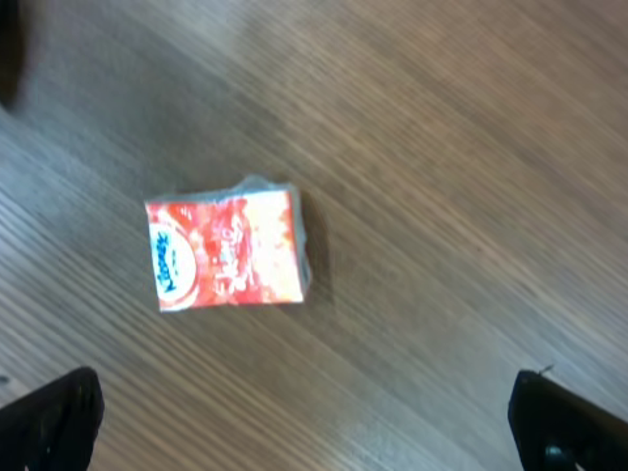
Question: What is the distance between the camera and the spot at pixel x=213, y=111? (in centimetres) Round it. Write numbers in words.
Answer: twenty-one centimetres

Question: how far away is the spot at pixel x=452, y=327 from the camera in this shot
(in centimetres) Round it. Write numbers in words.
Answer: twenty-two centimetres

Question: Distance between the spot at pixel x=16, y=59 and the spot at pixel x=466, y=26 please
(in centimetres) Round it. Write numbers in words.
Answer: twenty-three centimetres

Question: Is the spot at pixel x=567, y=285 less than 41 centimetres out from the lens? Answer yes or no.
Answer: yes

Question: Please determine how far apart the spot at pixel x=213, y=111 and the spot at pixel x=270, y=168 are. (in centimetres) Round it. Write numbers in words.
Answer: four centimetres

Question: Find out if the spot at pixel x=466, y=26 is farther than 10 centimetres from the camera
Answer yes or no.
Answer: yes

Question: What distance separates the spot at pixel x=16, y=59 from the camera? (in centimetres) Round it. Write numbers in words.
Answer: twenty-two centimetres

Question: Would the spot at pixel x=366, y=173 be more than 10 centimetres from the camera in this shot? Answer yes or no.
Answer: yes

